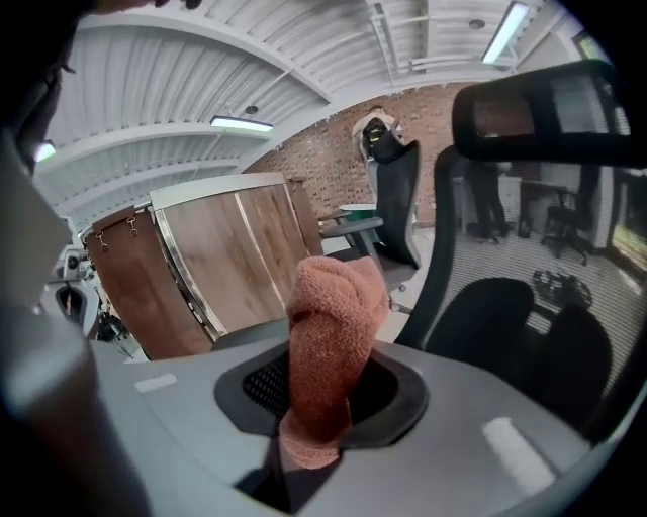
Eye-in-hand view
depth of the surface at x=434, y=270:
26.9 cm
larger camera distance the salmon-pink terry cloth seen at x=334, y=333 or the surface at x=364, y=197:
the surface at x=364, y=197
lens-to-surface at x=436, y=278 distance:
26.2 cm
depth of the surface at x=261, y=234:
76.9 cm
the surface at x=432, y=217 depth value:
226.3 cm
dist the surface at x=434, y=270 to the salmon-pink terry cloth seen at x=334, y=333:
29.6 cm
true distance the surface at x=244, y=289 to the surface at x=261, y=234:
29.6 cm
